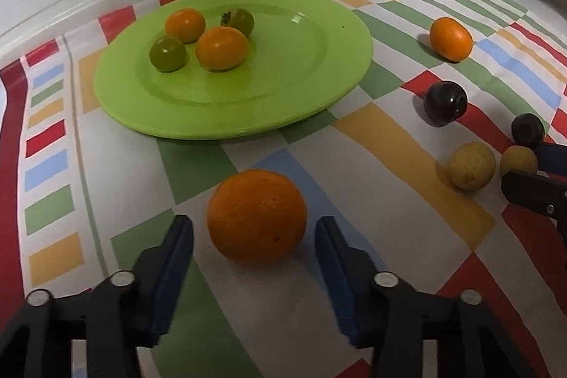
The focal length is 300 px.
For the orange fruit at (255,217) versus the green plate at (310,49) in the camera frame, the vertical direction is down.
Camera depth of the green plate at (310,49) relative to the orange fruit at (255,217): farther.
